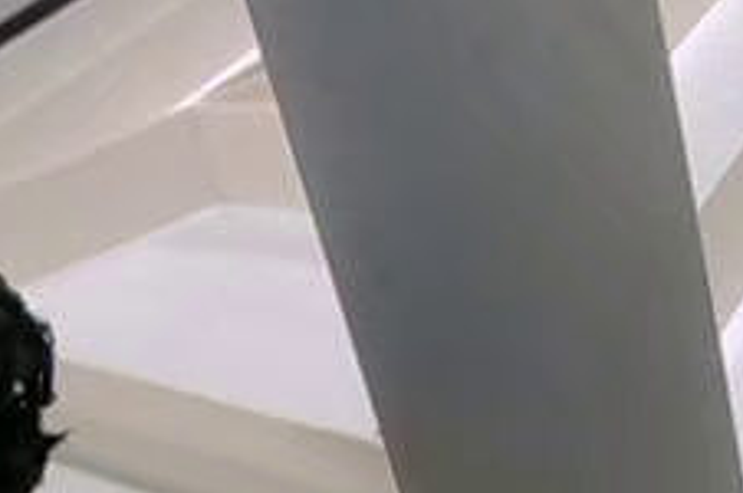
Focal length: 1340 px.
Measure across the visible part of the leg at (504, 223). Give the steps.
Physical span ~ 3.1 cm
Edge pixels: (328, 268), (689, 178)
Span in the image = sqrt((689 - 328)**2 + (268 - 178)**2) = 372 px
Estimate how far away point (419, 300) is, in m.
0.11
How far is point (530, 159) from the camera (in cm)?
10.2
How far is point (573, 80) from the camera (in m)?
0.10
